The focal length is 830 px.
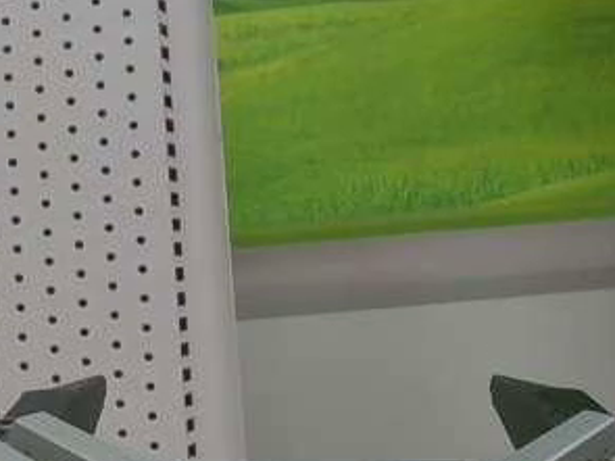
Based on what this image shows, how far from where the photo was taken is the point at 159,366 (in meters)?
0.453

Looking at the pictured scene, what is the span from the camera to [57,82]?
454 millimetres

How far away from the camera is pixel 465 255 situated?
1.007 metres

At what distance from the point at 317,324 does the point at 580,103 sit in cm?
42.0

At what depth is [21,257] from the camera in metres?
0.447

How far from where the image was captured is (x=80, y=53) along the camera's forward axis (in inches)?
17.96

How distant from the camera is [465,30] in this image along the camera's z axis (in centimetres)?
101.6

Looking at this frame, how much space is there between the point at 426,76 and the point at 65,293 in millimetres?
665

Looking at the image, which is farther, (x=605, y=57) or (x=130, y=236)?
(x=605, y=57)

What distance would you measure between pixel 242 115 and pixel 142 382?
584 millimetres

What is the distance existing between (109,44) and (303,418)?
2.075 ft

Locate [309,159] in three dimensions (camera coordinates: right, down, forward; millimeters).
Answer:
(2, -86, 996)

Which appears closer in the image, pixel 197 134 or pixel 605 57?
pixel 197 134

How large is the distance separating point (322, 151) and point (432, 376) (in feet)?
0.986

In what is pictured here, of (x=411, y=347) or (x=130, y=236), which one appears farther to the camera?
(x=411, y=347)

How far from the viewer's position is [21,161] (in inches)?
17.71

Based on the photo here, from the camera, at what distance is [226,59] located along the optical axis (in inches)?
38.70

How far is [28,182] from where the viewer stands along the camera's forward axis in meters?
0.449

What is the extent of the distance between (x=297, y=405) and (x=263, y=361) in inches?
2.57

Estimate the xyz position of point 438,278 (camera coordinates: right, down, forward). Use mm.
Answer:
(157, 57, 1004)

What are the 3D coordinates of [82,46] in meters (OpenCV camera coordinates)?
(-0.128, -0.104, 0.456)
